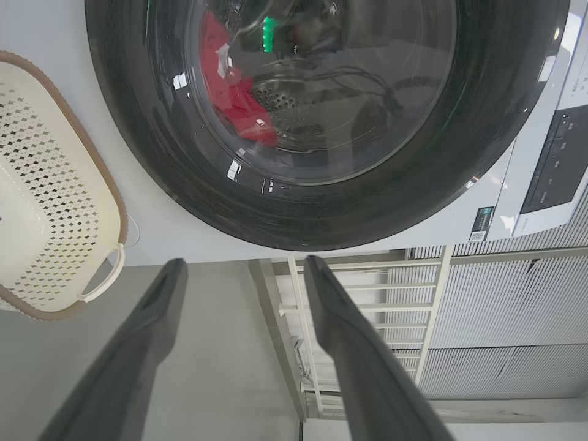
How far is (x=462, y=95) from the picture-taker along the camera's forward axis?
0.34 meters

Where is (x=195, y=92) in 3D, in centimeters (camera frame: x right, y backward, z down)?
(-12.5, -36.4, -16.2)

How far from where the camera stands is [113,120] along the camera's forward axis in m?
0.34

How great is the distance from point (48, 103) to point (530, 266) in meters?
2.07

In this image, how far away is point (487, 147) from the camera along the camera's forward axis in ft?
1.15

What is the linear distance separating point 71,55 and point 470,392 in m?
3.02

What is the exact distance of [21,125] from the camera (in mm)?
353

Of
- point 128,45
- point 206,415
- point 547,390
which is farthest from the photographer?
point 547,390

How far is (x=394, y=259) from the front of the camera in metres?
1.71

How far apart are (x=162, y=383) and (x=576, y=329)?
2351 millimetres

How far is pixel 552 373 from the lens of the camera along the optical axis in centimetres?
222.4

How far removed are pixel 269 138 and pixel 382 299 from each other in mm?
1609

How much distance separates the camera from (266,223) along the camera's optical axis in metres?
0.42

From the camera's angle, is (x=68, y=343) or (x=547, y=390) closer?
(x=68, y=343)

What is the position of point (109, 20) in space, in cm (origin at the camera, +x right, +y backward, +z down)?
(-18.9, -27.8, -20.8)

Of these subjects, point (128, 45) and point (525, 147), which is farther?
point (525, 147)

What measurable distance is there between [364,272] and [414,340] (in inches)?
26.19

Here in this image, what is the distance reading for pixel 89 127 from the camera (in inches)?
14.96

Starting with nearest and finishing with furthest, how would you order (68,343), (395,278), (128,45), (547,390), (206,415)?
(128,45), (68,343), (206,415), (395,278), (547,390)

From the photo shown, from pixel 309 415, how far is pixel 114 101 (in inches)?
90.31

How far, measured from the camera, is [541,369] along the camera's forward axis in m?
2.20

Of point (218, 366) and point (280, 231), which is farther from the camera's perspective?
point (218, 366)

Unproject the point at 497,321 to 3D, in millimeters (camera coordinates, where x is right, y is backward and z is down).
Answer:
(1193, -1926, 600)
